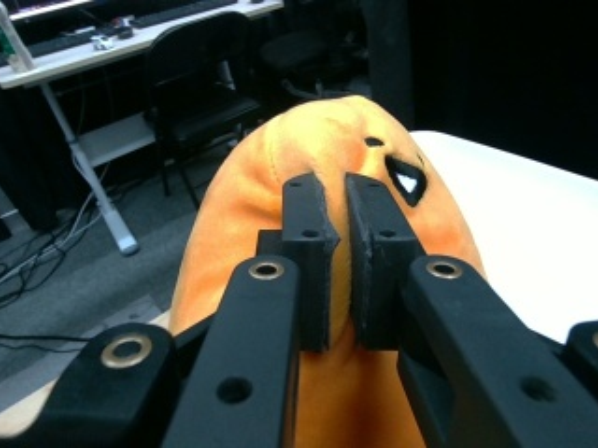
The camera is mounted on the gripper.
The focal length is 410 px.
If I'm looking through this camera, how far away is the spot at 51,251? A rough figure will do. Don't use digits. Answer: one hundred eighty-two centimetres
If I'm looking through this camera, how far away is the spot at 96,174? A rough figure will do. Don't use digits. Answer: one hundred ninety-five centimetres
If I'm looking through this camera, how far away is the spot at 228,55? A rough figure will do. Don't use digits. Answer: one hundred fifty-seven centimetres
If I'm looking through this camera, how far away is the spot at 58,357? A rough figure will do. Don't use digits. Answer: one hundred thirty-four centimetres
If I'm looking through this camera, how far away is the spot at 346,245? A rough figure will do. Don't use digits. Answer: ten centimetres
